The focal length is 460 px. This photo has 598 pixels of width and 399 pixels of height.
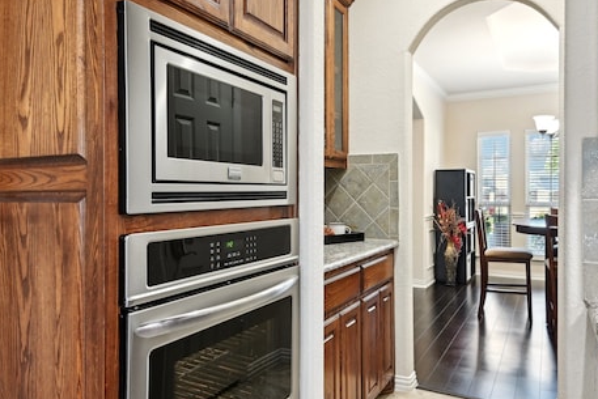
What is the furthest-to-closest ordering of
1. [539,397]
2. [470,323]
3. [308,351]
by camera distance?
[470,323]
[539,397]
[308,351]

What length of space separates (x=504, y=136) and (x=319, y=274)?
20.6 feet

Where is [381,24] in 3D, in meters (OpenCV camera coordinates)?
(0.55, -1.18, 3.10)

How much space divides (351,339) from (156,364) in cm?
145

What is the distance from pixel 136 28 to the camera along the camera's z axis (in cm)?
95

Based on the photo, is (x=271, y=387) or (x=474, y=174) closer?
(x=271, y=387)

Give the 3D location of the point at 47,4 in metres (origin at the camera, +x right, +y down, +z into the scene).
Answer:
(-0.52, -0.40, 0.95)

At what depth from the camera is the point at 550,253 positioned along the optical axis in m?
3.92

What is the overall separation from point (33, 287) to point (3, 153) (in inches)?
12.3

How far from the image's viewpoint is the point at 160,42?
101 centimetres

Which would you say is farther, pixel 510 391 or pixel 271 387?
pixel 510 391

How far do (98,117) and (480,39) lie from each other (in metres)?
4.91

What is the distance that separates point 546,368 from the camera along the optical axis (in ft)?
10.9

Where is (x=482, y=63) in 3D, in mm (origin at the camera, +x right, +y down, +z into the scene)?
(2293, -1707, 5817)

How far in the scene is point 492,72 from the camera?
245 inches

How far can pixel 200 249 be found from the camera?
114 cm

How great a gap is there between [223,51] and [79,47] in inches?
16.1

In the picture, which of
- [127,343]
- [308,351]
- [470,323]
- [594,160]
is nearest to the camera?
[127,343]

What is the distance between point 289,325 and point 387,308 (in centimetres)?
144

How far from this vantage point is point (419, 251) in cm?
614

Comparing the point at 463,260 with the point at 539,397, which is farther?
the point at 463,260

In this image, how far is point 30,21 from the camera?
976 millimetres

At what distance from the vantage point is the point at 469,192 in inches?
258
